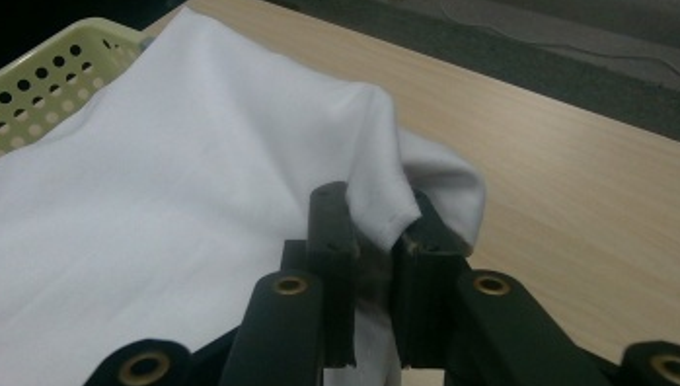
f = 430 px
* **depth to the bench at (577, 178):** 30.5 centimeters.
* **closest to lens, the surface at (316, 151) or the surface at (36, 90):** The surface at (316, 151).
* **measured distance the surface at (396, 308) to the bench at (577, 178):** 27.6 centimeters.
